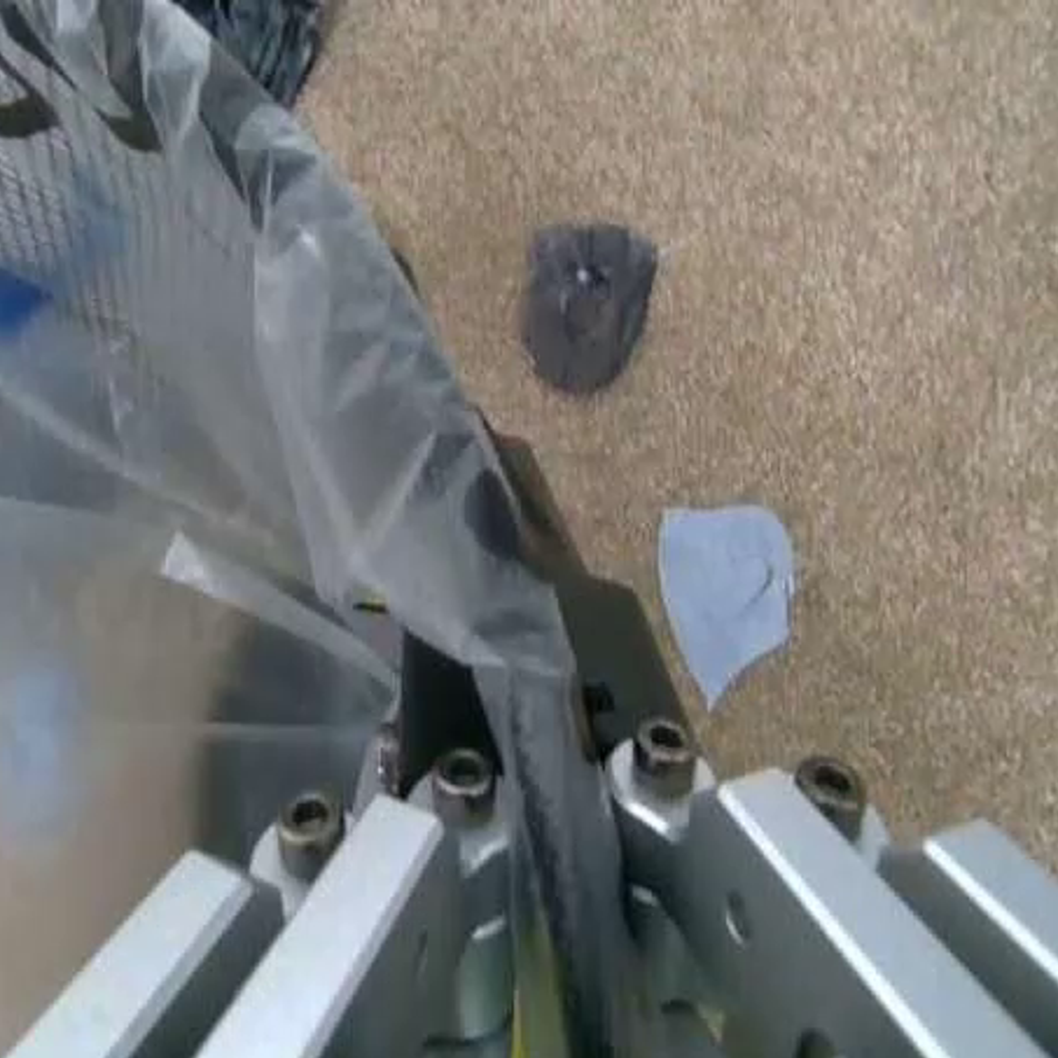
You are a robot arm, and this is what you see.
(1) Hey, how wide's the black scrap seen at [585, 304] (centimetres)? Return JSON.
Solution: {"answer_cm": 5.3}
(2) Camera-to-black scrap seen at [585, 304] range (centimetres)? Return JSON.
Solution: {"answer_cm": 33.1}
